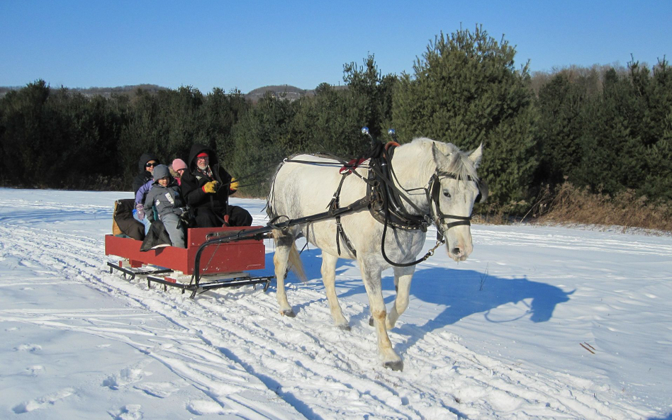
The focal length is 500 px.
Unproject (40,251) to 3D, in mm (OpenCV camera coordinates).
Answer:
(-5622, 783, 9539)

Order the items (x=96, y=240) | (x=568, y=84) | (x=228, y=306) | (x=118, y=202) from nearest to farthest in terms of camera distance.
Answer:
1. (x=228, y=306)
2. (x=118, y=202)
3. (x=96, y=240)
4. (x=568, y=84)

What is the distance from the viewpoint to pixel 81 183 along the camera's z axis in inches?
1292

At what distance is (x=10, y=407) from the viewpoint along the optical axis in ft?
10.3

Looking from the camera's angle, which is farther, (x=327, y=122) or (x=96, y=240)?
(x=327, y=122)

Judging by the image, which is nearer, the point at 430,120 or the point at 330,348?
the point at 330,348

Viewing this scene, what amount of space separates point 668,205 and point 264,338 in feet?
53.1

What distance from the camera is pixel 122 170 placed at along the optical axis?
34531 mm

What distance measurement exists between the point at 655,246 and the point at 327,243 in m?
9.78

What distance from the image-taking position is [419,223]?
4434 millimetres

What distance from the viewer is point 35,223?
14.0m

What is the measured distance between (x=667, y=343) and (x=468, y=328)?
1965 millimetres

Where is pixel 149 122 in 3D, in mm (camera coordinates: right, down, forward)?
(-12837, -6064, 34562)

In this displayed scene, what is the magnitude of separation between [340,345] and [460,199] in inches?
73.8

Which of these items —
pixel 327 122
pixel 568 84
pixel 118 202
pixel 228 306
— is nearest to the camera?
pixel 228 306

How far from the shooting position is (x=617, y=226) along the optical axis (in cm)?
1605

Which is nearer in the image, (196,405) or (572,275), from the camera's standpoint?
(196,405)

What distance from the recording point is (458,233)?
396 cm

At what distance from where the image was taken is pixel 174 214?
22.9ft

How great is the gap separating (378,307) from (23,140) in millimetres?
33386

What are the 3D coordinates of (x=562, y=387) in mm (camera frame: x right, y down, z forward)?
(1749, 1374, 3869)

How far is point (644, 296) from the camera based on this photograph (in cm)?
705

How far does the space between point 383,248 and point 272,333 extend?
5.05 feet
